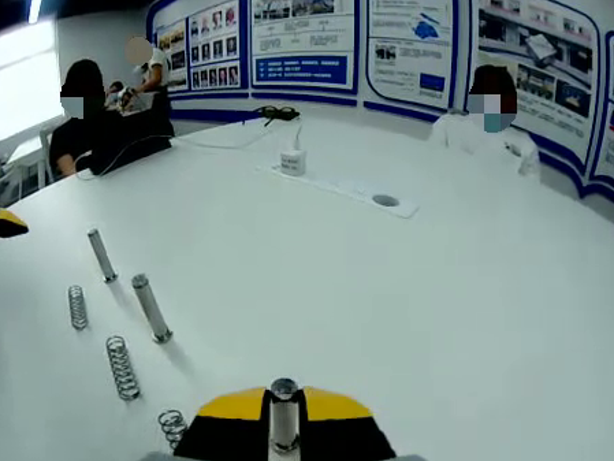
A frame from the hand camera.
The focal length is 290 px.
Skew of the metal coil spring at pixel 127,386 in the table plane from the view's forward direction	40 deg
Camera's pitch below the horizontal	31 deg
